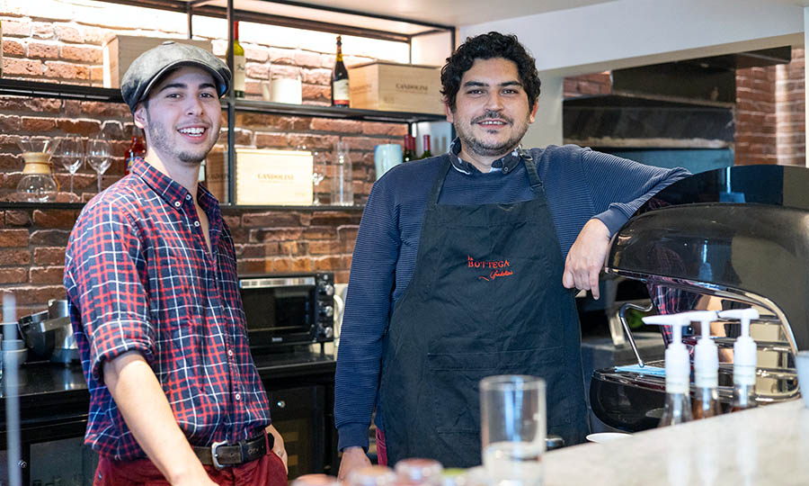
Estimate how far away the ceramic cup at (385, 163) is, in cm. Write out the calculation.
Edges: (377, 144), (377, 179)
True size ≈ 17.2 cm
Apparent size = 179 - 144 = 35 px
Focal length ≈ 900 px
Distance from the camera = focal length * true size / apparent size = 900 * 17.2 / 35 = 442.3 cm
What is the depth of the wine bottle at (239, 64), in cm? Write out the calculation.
Edges: (238, 22), (240, 98)
True size ≈ 32.9 cm
Apparent size = sqrt((240 - 238)^2 + (98 - 22)^2) = 76 px
Distance from the camera = focal length * true size / apparent size = 900 * 32.9 / 76 = 389.6 cm
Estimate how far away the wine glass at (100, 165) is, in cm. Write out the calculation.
Edges: (93, 137), (101, 191)
True size ≈ 21.5 cm
Apparent size = sqrt((101 - 93)^2 + (191 - 137)^2) = 55 px
Distance from the camera = focal length * true size / apparent size = 900 * 21.5 / 55 = 351.8 cm
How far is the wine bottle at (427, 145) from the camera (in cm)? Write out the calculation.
Edges: (426, 134), (426, 157)
True size ≈ 11.9 cm
Apparent size = 157 - 134 = 23 px
Distance from the camera = focal length * true size / apparent size = 900 * 11.9 / 23 = 465.7 cm
